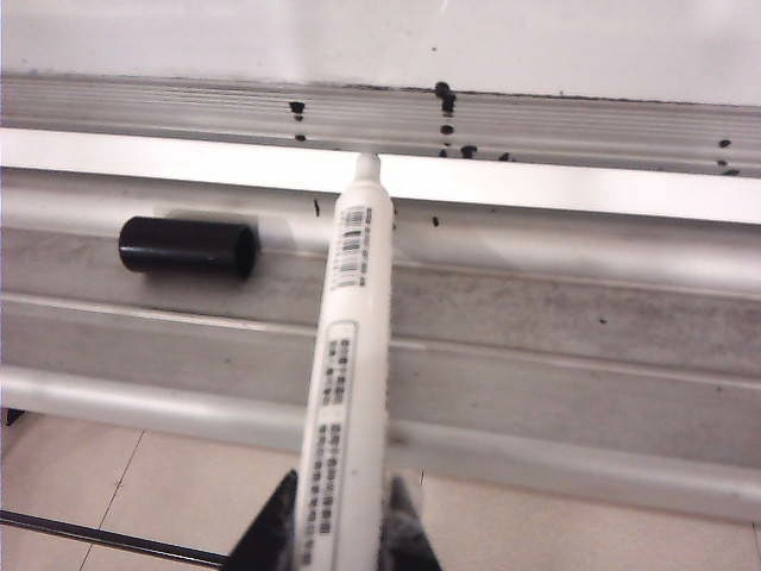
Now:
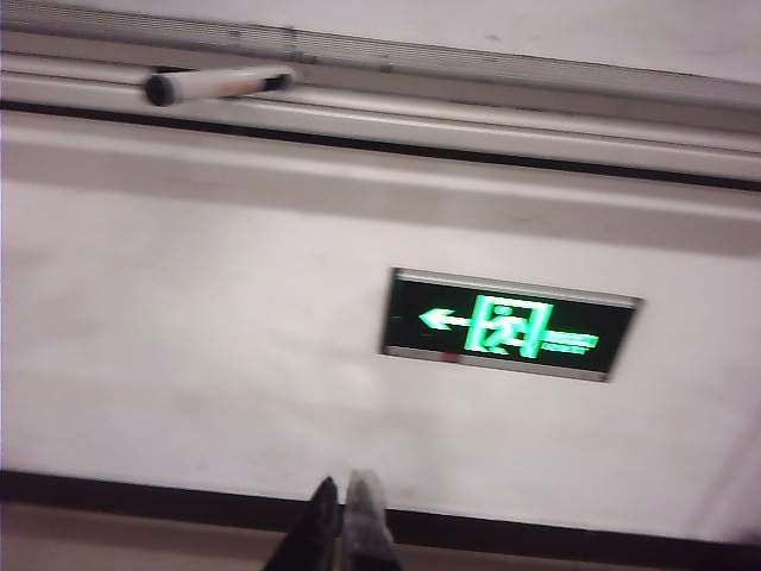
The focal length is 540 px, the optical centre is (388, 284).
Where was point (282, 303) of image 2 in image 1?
hidden
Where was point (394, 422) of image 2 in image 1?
hidden
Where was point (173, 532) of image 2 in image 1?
hidden
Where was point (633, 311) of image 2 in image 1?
out of view
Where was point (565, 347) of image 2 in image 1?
out of view
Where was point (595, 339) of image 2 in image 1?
out of view
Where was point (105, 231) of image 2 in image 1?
hidden
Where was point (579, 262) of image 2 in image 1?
out of view
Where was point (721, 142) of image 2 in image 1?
out of view
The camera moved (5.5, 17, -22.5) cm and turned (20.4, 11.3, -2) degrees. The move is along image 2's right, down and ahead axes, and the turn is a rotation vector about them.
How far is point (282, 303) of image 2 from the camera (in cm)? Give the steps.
Match in image 1: hidden, so can't triangulate
Estimated depth ≈ 70.0 cm
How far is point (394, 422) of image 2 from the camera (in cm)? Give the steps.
Match in image 1: hidden, so can't triangulate
Estimated depth ≈ 87.4 cm
